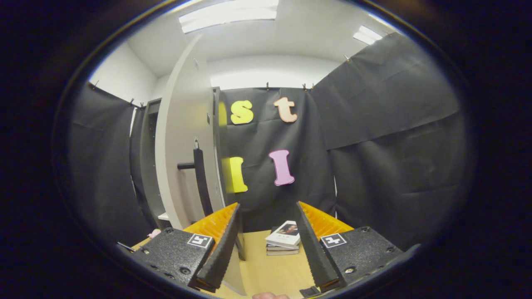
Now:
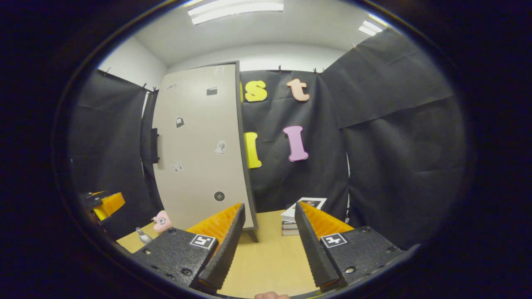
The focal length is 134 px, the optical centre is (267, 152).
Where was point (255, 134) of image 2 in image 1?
[241, 159]
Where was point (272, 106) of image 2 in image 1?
[259, 129]
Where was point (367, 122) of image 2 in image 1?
[355, 145]
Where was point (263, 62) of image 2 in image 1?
[251, 78]
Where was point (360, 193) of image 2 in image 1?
[349, 214]
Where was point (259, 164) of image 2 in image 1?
[245, 189]
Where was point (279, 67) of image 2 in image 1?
[267, 84]
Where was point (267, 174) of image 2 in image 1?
[252, 198]
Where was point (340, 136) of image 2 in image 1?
[328, 158]
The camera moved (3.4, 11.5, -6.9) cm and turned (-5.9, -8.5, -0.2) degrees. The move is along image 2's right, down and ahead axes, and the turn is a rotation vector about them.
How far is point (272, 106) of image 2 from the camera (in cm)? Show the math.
Match in image 1: (259, 129)
Lens distortion: too large to triangulate
Depth ~ 124.5 cm
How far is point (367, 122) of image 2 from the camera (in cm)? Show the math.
Match in image 1: (355, 145)
Lens distortion: too large to triangulate
Depth ~ 77.4 cm
